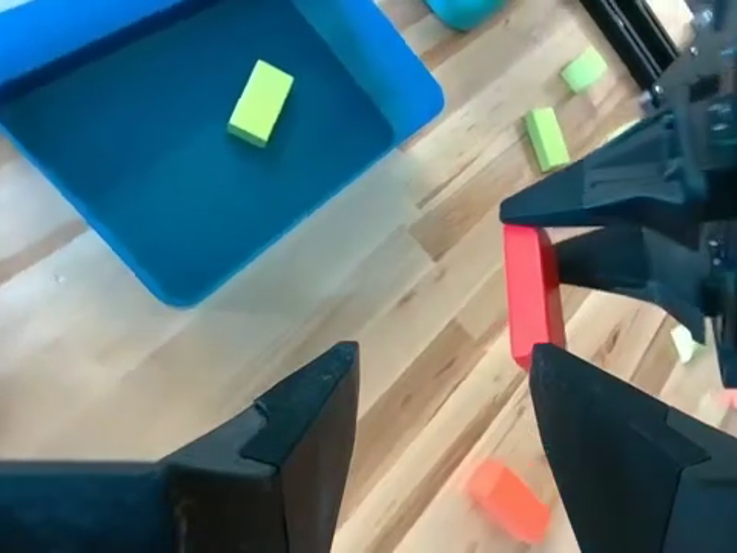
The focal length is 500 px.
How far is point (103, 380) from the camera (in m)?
0.315
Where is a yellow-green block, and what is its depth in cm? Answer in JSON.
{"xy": [261, 105], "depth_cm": 37.0}
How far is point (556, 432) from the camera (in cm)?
9.2
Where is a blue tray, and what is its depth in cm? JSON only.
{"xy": [175, 154], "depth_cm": 35.4}
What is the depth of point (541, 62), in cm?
53.3
